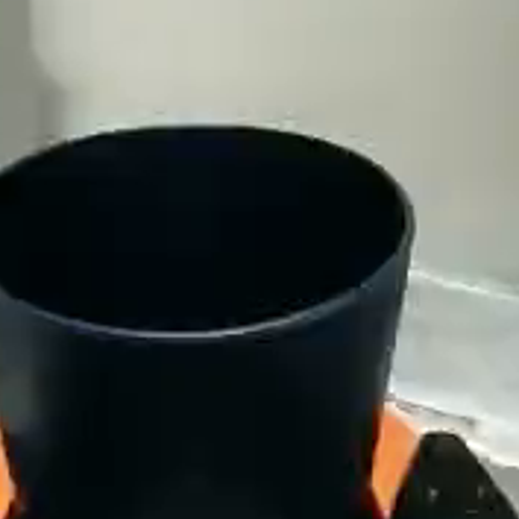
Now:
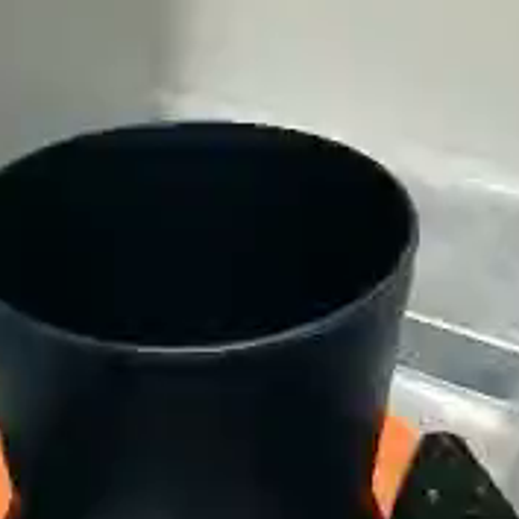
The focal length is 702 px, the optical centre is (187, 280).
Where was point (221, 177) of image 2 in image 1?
moved
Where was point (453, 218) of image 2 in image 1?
hidden
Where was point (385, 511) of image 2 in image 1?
on the gripper
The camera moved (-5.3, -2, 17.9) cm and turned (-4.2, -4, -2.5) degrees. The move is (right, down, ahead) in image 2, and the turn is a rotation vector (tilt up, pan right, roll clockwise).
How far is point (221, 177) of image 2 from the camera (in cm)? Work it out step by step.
In image 1: it moved, so can't triangulate
Depth by eye ≈ 16.3 cm
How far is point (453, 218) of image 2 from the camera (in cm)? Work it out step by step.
In image 1: hidden, so can't triangulate
Depth by eye ≈ 35.3 cm
